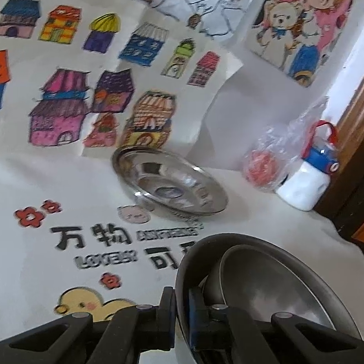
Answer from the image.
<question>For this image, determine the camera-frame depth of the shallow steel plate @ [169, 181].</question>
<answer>The depth is 17.4 in.</answer>
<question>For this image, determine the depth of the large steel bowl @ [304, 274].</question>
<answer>The depth is 8.2 in.</answer>
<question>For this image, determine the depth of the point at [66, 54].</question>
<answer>The depth is 12.6 in.</answer>
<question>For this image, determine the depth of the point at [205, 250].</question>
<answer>The depth is 7.1 in.</answer>
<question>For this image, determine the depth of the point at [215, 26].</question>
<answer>The depth is 16.1 in.</answer>
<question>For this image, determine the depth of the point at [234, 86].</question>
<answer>The depth is 19.9 in.</answer>
